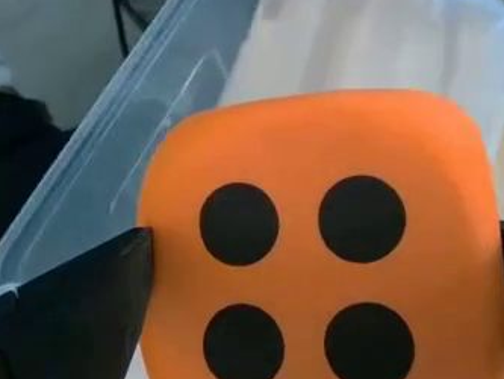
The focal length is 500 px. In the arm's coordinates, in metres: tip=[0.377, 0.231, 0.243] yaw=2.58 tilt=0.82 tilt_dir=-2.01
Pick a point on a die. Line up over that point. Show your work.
Die: at (321, 299)
Going straight down, the gripper lands at: (332, 252)
Error right in the picture: about -0.003 m
Error up in the picture: about -0.011 m
Picture right, in the arm's axes = (cos(yaw), sin(yaw)) = (cos(2.58), sin(2.58)) = (-0.846, 0.533)
Picture up, in the arm's axes = (-sin(yaw), cos(yaw)) = (-0.533, -0.846)
Move = error right * picture right + error up * picture up = -0.003 * (-0.846, 0.533) + (-0.011) * (-0.533, -0.846) = (0.008, 0.008) m
Goal = tip + move = (0.377, 0.231) + (0.008, 0.008) = (0.385, 0.239) m
Length of the move = sqrt(0.008^2 + 0.008^2) = 0.011 m
Lined up before moving (within 0.02 m)? 0.011 < 0.02, so yes
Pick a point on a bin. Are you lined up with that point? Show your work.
Bin: at (108, 126)
Going straight down, the gripper lands at: (332, 252)
Error right in the picture: about -0.114 m
Error up in the picture: about 0.097 m
Picture right, in the arm's axes = (cos(yaw), sin(yaw)) = (cos(2.58), sin(2.58)) = (-0.846, 0.533)
Picture up, in the arm's axes = (-sin(yaw), cos(yaw)) = (-0.533, -0.846)
Move = error right * picture right + error up * picture up = -0.114 * (-0.846, 0.533) + 0.097 * (-0.533, -0.846) = (0.045, -0.143) m
Goal = tip + move = (0.377, 0.231) + (0.045, -0.143) = (0.422, 0.088) m
Length of the move = sqrt(0.045^2 + (-0.143)^2) = 0.150 m
Lined up (within 0.02 m)? 0.150 >= 0.02, so no
